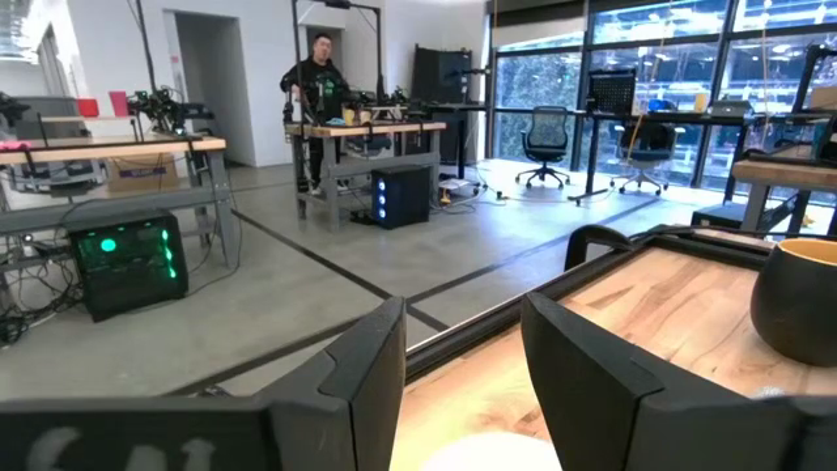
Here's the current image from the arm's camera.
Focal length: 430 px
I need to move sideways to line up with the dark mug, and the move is 34.1 cm to the right.
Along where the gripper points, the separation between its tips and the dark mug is 26.1 cm.
